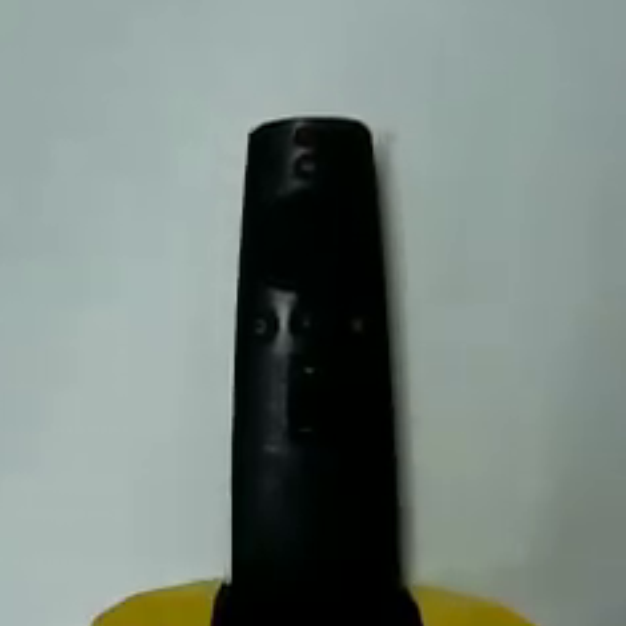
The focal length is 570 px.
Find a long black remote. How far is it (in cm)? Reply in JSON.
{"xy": [315, 606], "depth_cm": 10.6}
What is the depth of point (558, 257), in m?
0.164
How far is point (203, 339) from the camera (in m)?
0.156
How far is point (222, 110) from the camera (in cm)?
18.9
